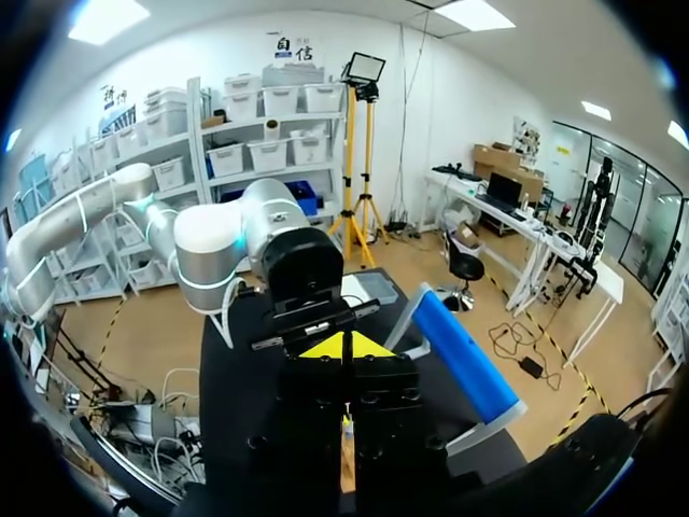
1. The spot at (293,105) — depth?
Options: 1.41 meters | 0.65 meters | 3.07 meters
1.41 meters
2. The spot at (484,101) is how far from the spot at (479,419)?
Options: 2.43 meters | 3.66 meters
3.66 meters
3. Ranking the spot at (484,101) and the spot at (479,419) by distance from the camera, which comes out farther?
Options: the spot at (479,419) | the spot at (484,101)
the spot at (484,101)
4. Which lies at a shorter distance from the camera: the spot at (359,176) or the spot at (539,224)?
Options: the spot at (539,224) | the spot at (359,176)
the spot at (539,224)
5. Where along the depth axis is the spot at (447,147), counting from the camera?
Options: 1.25 meters | 3.67 meters | 2.56 meters | 1.79 meters
2.56 meters
